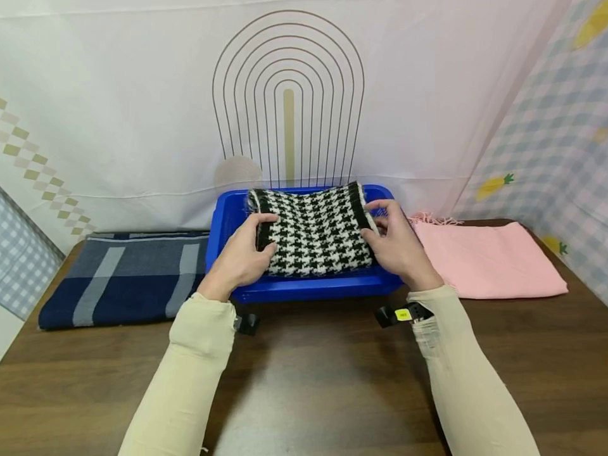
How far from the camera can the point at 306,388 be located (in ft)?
1.402

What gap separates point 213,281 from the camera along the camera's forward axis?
35.5 cm

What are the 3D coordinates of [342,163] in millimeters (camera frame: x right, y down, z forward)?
(75, -140, 595)

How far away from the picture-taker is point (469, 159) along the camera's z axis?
0.592 metres

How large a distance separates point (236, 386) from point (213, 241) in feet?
0.805

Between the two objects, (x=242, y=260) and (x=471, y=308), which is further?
(x=471, y=308)

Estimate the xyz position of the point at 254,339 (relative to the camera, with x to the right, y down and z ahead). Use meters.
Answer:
(-0.080, 0.198, 0.482)

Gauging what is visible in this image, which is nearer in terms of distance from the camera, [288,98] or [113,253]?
[288,98]

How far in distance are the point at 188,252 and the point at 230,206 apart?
0.421 ft

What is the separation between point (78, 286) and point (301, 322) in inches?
15.66

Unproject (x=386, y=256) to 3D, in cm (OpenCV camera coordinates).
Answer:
(10.8, 4.1, 40.5)

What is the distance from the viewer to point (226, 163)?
55.4 centimetres

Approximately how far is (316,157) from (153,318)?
0.427m

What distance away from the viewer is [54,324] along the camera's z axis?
18.24 inches

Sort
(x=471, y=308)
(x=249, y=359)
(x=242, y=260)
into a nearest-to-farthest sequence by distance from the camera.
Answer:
(x=242, y=260)
(x=249, y=359)
(x=471, y=308)

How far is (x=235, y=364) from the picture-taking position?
452mm

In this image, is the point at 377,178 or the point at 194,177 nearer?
the point at 194,177

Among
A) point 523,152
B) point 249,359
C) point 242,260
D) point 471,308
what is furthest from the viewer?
point 523,152

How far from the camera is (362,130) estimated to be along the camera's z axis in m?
0.548

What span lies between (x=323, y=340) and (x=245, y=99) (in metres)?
0.443

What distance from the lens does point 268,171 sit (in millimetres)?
591

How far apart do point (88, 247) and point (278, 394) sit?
0.477 metres

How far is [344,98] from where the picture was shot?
50.0 cm
